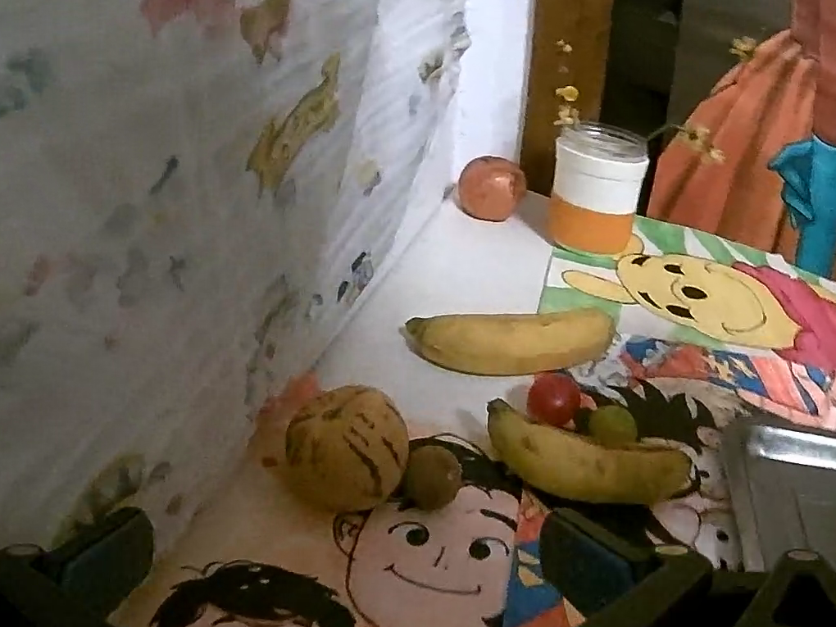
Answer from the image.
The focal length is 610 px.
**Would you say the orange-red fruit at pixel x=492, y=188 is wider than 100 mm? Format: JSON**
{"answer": false}

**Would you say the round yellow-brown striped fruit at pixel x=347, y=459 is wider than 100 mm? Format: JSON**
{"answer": false}

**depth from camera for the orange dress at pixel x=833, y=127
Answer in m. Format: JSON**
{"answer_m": 0.572}

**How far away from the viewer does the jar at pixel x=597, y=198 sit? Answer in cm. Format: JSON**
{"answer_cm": 47.8}

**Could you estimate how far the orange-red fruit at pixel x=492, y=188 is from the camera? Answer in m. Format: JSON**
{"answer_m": 0.538}

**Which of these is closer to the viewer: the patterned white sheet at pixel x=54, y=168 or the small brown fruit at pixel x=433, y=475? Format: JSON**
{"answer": "patterned white sheet"}

